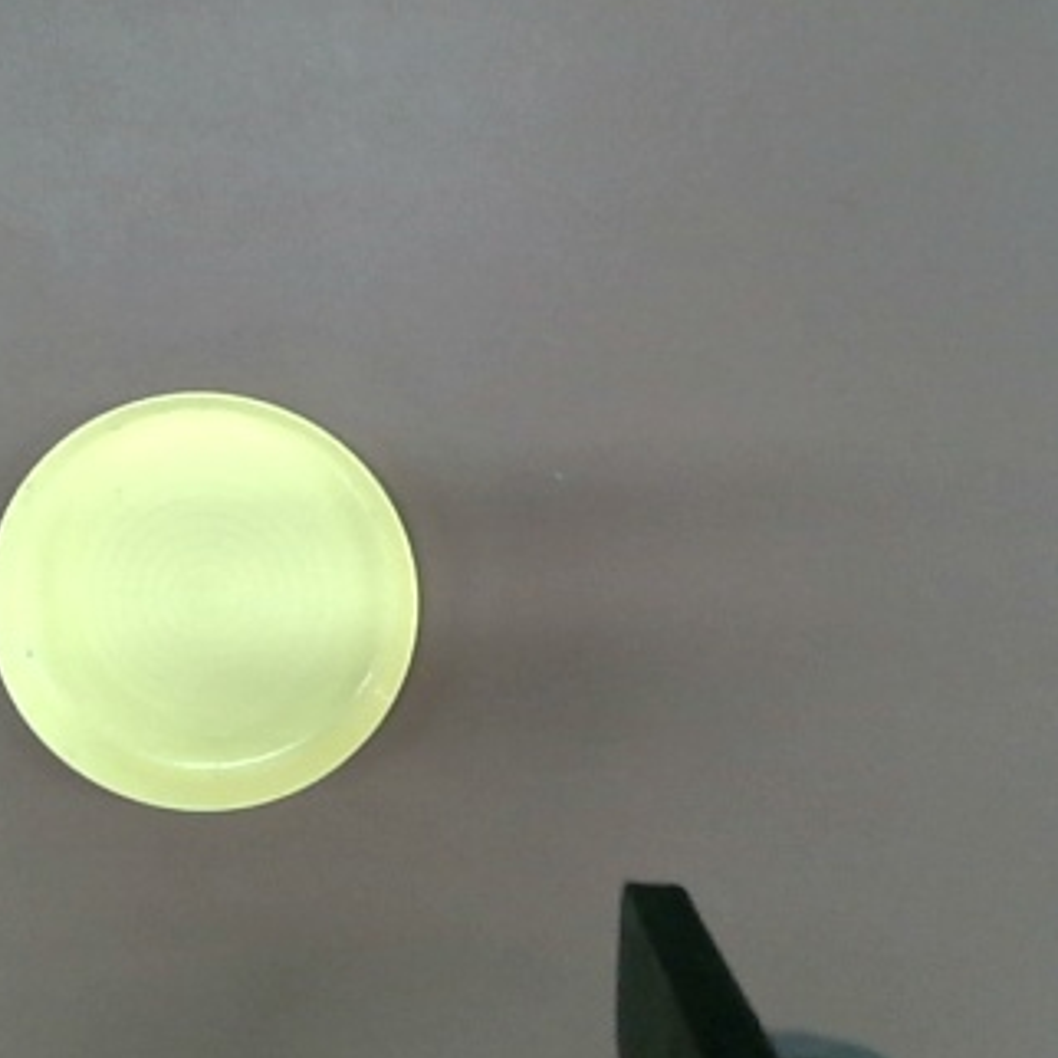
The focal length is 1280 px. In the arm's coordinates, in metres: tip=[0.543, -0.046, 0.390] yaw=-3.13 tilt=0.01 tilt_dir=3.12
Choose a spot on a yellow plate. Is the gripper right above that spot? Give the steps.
Yellow plate: pixel (205, 586)
Spot straight below the gripper: (298, 479)
Offset right in the image ≈ -0.042 m
Offset up in the image ≈ -0.047 m
Image right, in the arm's axes = (cos(yaw), sin(yaw)) = (cos(-3.13), sin(-3.13)) = (-1.000, -0.012)
Image up, in the arm's axes = (-sin(yaw), cos(yaw)) = (0.012, -1.000)
Move = offset right × image right + offset up × image up = -0.042 × (-1.000, -0.012) + (-0.047) × (0.012, -1.000) = (0.041, 0.048) m
New position = tip + move = (0.543, -0.046) + (0.041, 0.048) = (0.584, 0.002) m
Distance to move = √(0.041² + 0.048²) = 0.063 m
Lined up (within 0.02 m)? 0.063 ≥ 0.02, so no
